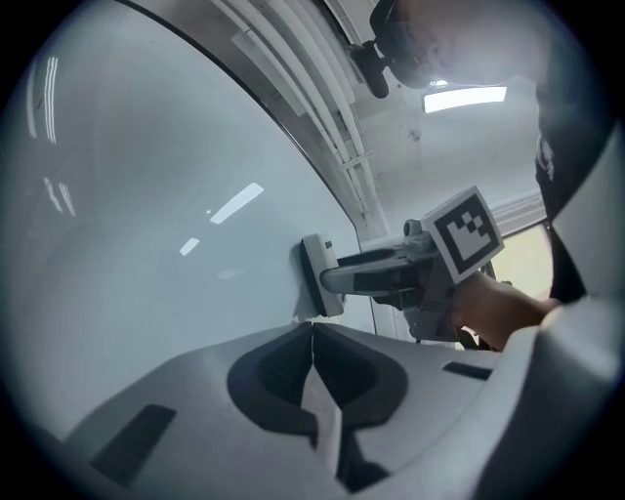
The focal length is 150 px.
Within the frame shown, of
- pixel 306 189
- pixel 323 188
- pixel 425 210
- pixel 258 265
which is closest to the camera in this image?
pixel 258 265

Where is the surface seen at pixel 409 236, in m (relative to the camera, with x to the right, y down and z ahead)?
(0.117, -0.016, 0.159)

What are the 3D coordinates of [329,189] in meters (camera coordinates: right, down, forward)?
(0.053, -0.188, 0.443)

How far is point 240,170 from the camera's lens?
136 mm

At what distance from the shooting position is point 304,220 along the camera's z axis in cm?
23.3

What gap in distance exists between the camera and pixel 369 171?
1.618m

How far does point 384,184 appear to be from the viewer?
2350mm

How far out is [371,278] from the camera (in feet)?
0.460

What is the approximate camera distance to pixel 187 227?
3.16 inches

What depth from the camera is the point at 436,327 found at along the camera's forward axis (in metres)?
0.128

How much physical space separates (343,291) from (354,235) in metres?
0.490

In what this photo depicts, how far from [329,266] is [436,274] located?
4.48 inches

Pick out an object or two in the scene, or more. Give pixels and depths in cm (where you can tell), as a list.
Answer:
- board (146,244)
- eraser (319,275): 17.7 cm

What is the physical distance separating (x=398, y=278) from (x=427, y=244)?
4.6 cm

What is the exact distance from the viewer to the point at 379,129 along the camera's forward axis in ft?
5.258

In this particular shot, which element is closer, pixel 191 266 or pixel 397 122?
pixel 191 266

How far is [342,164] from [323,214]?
146.9 cm

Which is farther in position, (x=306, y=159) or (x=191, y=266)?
(x=306, y=159)
